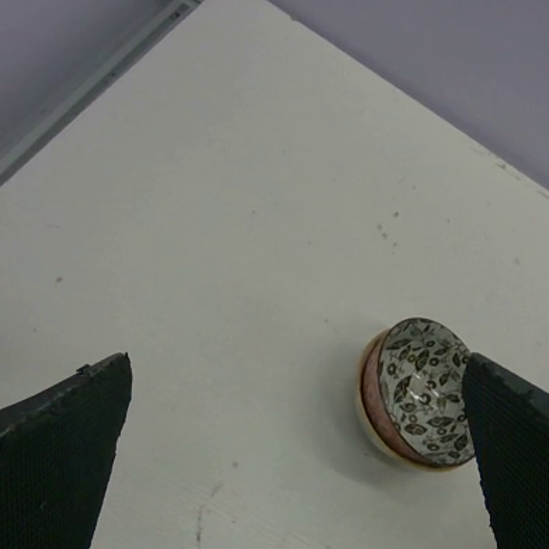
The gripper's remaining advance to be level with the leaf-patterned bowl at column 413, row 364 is 19.7 cm.
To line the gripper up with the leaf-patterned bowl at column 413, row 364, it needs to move 9.0 cm to the right.
